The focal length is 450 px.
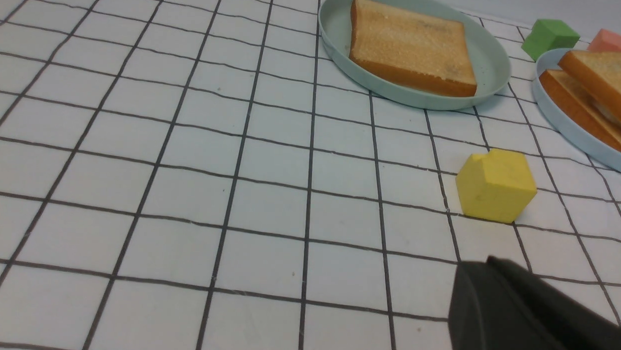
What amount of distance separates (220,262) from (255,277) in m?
0.019

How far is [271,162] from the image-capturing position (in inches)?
11.36

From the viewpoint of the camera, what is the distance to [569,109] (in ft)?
1.366

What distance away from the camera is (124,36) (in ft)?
1.134

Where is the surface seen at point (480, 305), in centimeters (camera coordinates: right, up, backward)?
(3.5, -2.7, -9.3)

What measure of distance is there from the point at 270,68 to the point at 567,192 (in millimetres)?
249

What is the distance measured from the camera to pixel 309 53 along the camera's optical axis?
0.401m

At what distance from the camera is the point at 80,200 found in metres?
0.232

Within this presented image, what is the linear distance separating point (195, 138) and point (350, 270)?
0.128m

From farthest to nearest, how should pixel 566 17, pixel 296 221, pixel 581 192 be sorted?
pixel 566 17 > pixel 581 192 > pixel 296 221

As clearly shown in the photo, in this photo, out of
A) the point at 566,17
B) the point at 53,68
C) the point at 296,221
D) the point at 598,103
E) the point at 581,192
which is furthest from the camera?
the point at 566,17

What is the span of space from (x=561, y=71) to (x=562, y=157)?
10.9cm

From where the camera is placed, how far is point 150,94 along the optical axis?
12.05 inches

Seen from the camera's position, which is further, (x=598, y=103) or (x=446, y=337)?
(x=598, y=103)

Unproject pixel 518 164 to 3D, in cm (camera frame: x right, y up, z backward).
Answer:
(13.8, 0.7, -30.1)

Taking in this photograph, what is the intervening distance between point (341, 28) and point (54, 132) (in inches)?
10.95

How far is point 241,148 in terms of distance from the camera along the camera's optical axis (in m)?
0.292

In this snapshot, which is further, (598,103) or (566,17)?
(566,17)

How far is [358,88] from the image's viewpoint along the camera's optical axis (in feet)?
1.244

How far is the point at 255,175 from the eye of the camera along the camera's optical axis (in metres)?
0.277

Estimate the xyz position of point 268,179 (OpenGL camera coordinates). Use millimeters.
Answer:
(-26, -3, -277)

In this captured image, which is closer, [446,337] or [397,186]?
[446,337]

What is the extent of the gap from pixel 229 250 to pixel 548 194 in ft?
0.795
